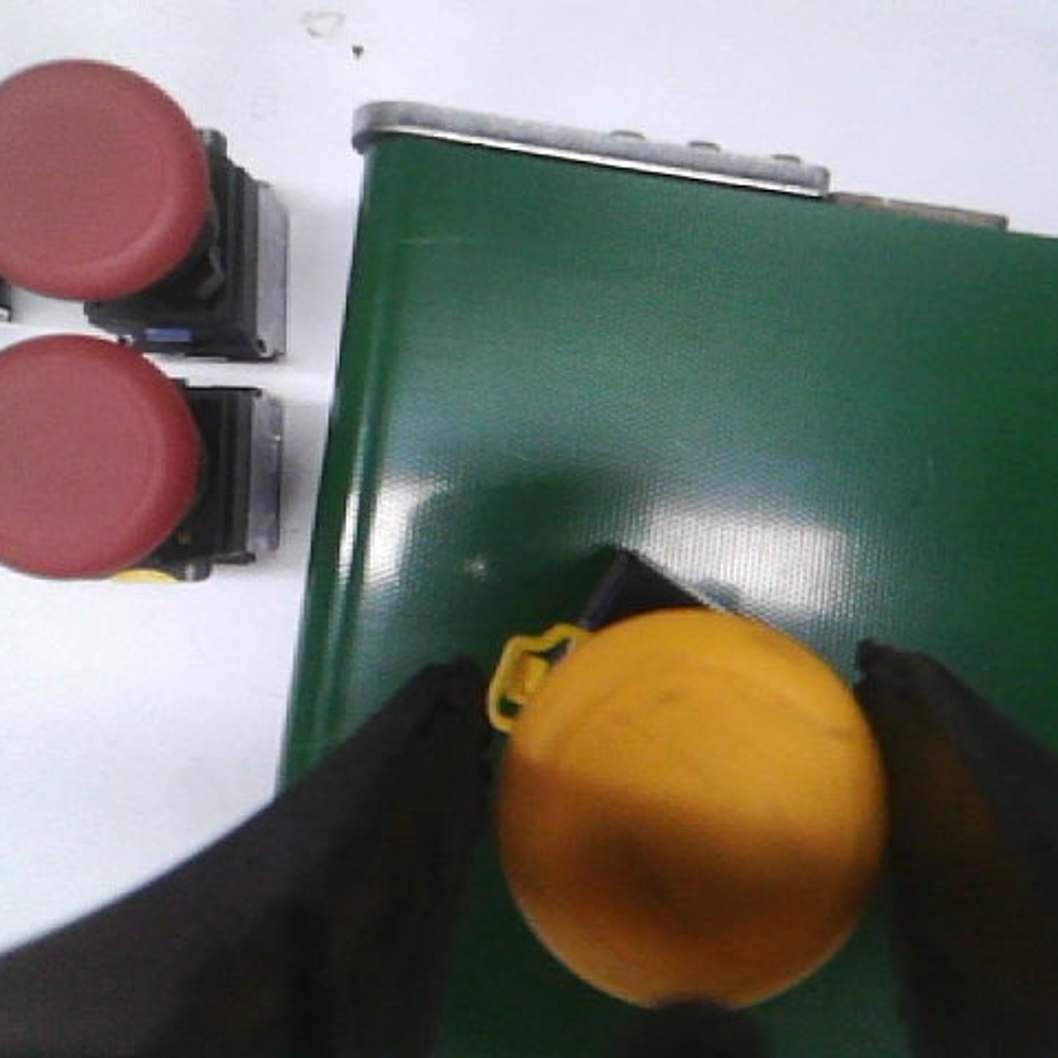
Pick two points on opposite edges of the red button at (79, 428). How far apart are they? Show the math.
Actual size ≈ 3.7 cm
Opposite edges: (79, 336), (79, 576)
Size in the image = 576 - 336 = 240 px
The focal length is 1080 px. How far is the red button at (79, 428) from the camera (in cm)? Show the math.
Depth = focal length * actual size / size in the image = 1080 * 3.7 / 240 = 16.6 cm
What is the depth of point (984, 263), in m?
0.188
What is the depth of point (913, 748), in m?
0.108
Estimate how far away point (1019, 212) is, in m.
0.263
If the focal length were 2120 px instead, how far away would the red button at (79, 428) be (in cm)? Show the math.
Depth = focal length * actual size / size in the image = 2120 * 3.7 / 240 = 32.7 cm
